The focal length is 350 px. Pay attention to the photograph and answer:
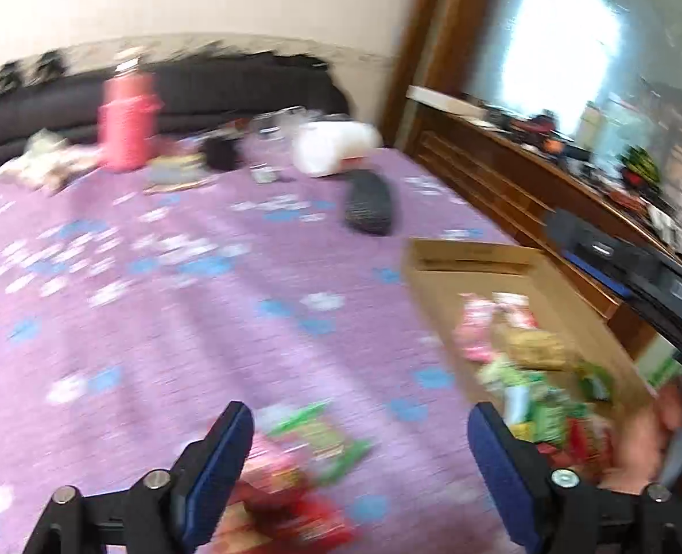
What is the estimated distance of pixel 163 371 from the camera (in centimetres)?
21.2

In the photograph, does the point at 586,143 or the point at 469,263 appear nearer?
the point at 469,263

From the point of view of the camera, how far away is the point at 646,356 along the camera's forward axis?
2.501 ft

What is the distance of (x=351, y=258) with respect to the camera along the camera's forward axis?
36.6cm

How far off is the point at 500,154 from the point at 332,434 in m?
1.094

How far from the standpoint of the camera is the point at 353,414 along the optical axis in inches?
8.61

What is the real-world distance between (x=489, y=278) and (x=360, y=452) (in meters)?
0.274

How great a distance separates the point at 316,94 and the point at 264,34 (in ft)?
1.375

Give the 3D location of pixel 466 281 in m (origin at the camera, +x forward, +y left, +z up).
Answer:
(0.375, -0.139, -0.003)

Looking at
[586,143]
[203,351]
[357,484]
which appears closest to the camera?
[357,484]

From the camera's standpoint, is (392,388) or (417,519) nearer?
(417,519)

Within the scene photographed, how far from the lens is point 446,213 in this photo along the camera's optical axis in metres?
0.513

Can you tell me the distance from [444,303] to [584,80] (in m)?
1.155

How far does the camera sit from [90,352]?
20.7cm

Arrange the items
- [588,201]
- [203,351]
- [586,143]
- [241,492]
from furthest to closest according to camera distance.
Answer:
1. [586,143]
2. [588,201]
3. [203,351]
4. [241,492]

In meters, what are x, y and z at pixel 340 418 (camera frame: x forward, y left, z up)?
(0.215, 0.001, -0.091)

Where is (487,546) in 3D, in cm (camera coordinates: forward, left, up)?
(15.2, -8.6, -16.0)

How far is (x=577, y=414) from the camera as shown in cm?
21.8

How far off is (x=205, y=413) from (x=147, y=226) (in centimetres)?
23.3

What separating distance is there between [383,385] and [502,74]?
1.506 metres

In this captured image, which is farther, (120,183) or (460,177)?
(460,177)

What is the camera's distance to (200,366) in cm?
22.3

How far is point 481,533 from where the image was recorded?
15.9cm
